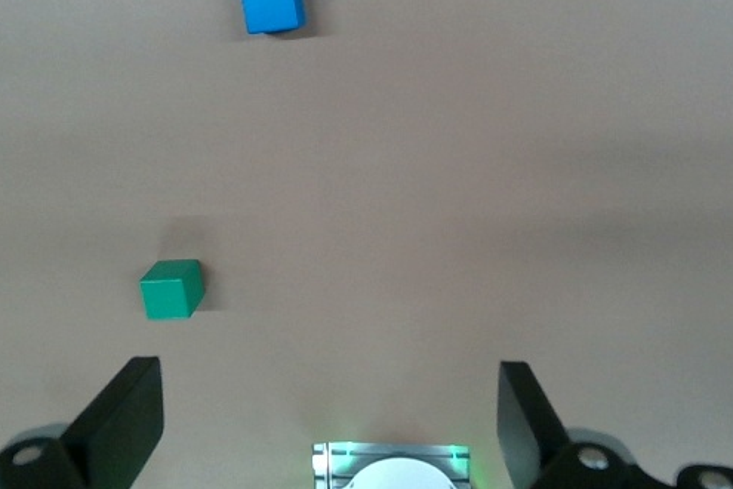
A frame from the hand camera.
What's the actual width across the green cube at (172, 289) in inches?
2.7

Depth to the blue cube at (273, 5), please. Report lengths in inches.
20.8

